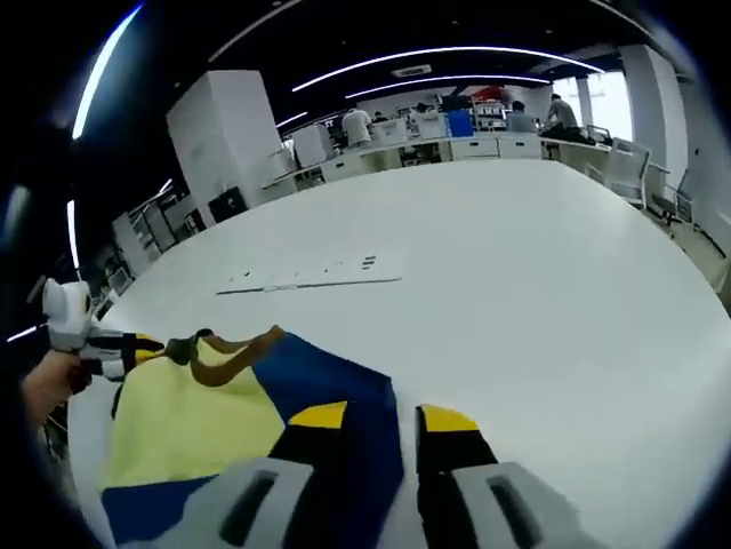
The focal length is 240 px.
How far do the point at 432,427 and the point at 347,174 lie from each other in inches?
86.81

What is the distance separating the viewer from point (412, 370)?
0.490ft

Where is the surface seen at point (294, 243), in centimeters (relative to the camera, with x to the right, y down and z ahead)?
(-14.4, -8.6, 38.9)

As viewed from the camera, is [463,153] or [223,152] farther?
[223,152]

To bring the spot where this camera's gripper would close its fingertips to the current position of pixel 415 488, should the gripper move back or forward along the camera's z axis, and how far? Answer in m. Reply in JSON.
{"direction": "back", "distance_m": 0.038}

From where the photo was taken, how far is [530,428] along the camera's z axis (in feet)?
0.313

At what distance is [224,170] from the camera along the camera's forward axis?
202.2 centimetres

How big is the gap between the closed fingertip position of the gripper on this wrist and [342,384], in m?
0.036

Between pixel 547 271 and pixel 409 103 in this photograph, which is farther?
pixel 409 103

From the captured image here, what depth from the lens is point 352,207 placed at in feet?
1.528

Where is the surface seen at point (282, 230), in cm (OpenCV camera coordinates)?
(-20.6, -13.5, 47.8)

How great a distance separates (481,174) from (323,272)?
0.447 m

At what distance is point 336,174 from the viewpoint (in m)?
1.972

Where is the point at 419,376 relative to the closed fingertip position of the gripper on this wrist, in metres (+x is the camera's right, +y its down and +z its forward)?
(0.015, -0.003, 0.016)

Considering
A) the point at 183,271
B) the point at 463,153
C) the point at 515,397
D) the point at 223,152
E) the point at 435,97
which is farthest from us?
the point at 435,97

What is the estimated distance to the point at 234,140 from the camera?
190.7 centimetres

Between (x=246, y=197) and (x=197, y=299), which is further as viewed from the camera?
(x=246, y=197)

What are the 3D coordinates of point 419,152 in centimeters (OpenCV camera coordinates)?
(80.0, -270.3, 402.0)

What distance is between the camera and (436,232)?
0.290 metres

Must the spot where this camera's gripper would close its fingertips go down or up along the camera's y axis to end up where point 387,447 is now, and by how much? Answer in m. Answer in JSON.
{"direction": "down", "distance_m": 0.023}

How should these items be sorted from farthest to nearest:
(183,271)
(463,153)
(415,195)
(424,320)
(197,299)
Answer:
(463,153), (183,271), (415,195), (197,299), (424,320)

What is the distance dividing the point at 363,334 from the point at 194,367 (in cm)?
18.1

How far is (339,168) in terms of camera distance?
76.28 inches

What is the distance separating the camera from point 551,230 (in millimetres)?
236

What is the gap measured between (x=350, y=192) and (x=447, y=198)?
293 millimetres

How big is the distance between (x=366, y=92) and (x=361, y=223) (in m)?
6.531

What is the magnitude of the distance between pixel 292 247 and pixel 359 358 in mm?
273
